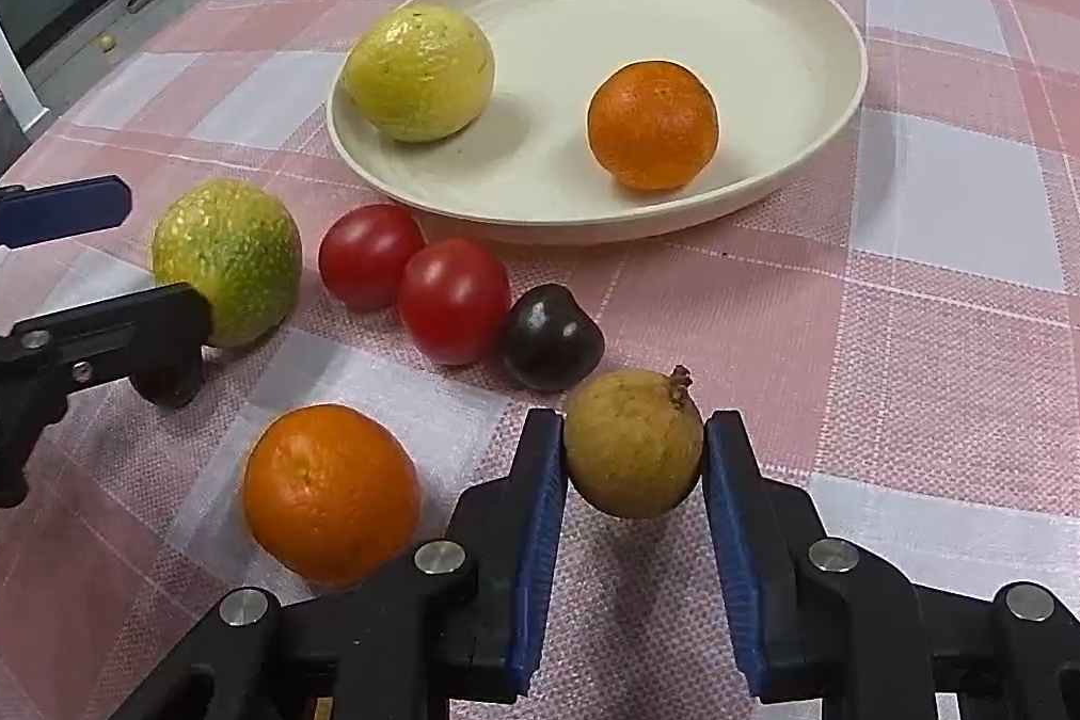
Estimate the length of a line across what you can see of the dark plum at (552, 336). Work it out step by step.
Actual span ≈ 2.4 cm
Edges: (506, 374), (585, 311)
Apparent span = √((585 − 506)² + (374 − 311)²) = 101 px
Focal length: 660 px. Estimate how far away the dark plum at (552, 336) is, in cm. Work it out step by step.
Depth = focal length × actual span / apparent span = 660 × 2.4 / 101 = 15.7 cm
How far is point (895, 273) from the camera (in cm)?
17.7
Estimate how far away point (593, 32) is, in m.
0.27
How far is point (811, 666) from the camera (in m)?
0.07
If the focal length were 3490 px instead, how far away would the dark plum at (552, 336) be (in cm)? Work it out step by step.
Depth = focal length × actual span / apparent span = 3490 × 2.4 / 101 = 82.9 cm
